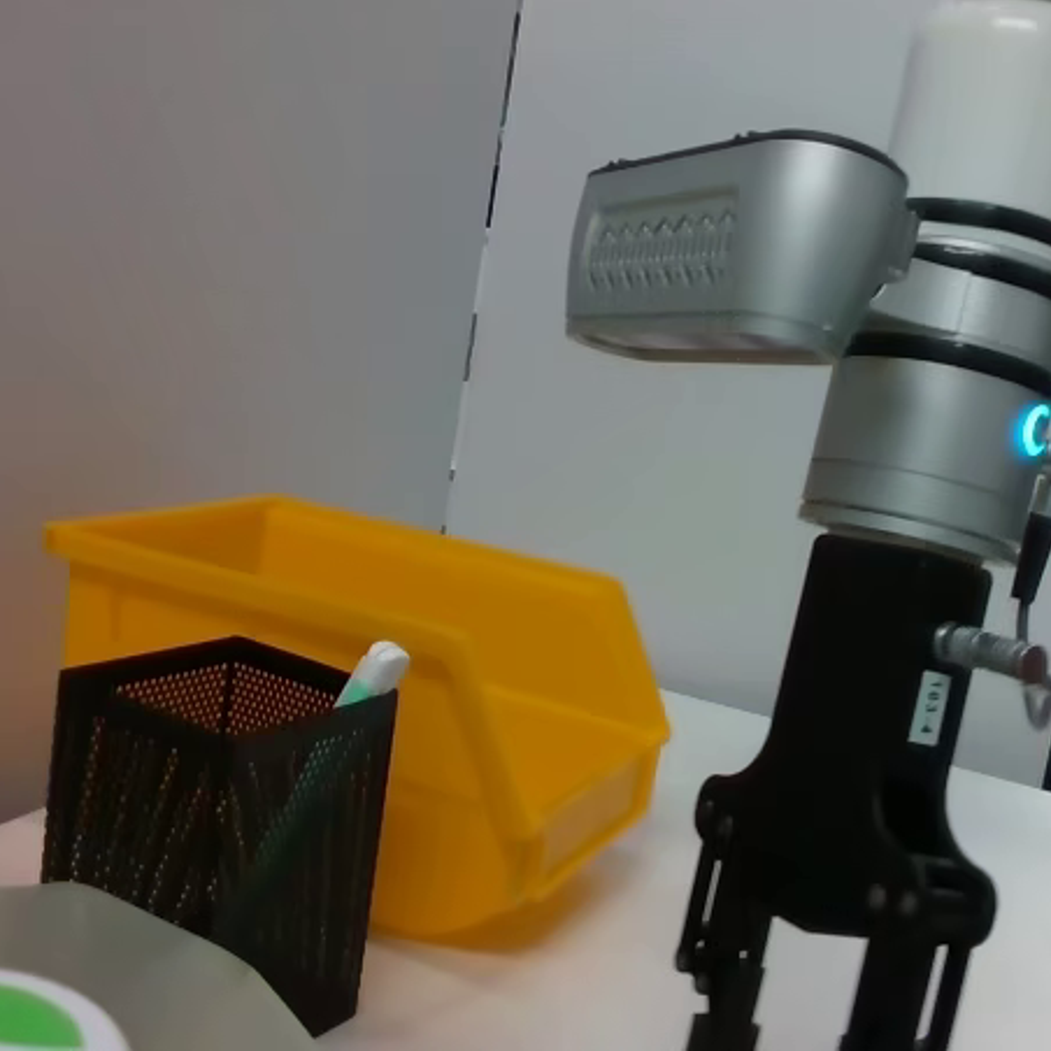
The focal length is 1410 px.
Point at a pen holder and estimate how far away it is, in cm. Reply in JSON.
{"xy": [217, 796], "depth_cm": 38.8}
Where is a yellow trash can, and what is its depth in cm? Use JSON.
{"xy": [533, 726], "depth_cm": 61.3}
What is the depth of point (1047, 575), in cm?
83.8
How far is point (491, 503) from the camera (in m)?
0.914
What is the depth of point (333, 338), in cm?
76.1
